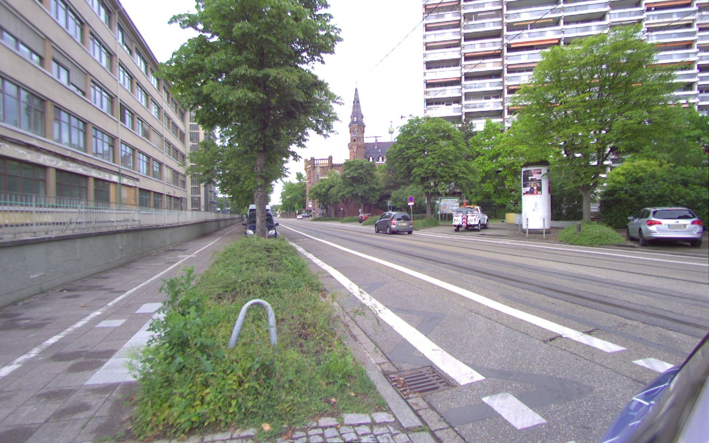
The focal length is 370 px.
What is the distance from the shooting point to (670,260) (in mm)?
9924

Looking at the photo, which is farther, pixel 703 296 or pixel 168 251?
pixel 168 251

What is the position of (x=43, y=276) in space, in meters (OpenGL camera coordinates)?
(-5.50, -1.02, -6.57)

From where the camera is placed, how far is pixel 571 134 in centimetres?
1953

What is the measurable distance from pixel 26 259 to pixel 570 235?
61.7 ft

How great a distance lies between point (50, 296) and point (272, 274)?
3.81 metres

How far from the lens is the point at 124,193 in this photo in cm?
3767

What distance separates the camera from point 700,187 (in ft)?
59.9

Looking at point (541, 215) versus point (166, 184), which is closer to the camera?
point (541, 215)

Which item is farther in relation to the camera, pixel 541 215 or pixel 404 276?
pixel 541 215

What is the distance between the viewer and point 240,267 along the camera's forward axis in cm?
593

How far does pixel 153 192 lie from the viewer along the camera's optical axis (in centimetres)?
4820

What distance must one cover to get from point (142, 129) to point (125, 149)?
6.84m

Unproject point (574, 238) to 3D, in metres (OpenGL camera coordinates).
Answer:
(10.08, -0.91, -16.48)

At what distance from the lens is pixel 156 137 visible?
164 ft

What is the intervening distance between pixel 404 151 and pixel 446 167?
14.5 feet

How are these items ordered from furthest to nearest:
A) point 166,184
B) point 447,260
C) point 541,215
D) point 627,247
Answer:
point 166,184, point 541,215, point 627,247, point 447,260

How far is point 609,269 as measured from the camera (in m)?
8.29

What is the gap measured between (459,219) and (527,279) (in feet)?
65.9

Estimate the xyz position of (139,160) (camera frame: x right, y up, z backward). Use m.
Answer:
(-26.50, 6.85, -46.06)

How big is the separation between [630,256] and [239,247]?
11.0 m

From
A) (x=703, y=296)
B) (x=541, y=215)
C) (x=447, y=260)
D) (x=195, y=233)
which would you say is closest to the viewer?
(x=703, y=296)

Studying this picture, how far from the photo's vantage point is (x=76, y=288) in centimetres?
688
